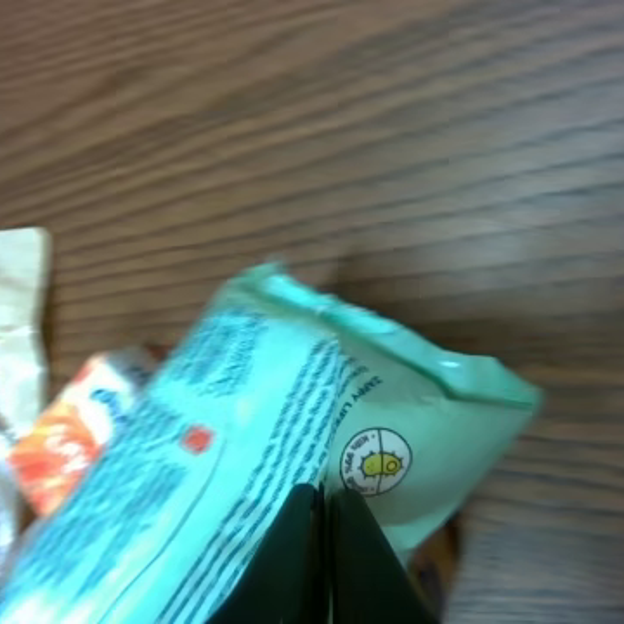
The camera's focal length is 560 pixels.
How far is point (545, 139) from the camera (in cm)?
16.9
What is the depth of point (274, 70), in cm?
20.0
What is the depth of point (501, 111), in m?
0.173
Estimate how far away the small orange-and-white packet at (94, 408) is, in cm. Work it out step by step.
Physical size ≈ 7.5 cm
Edges: (23, 492), (145, 349)
Size in the image = √((145 - 23)² + (492 - 349)²) = 188 px
Distance = focal length · physical size / size in the image = 560 · 7.5 / 188 = 22.3 cm
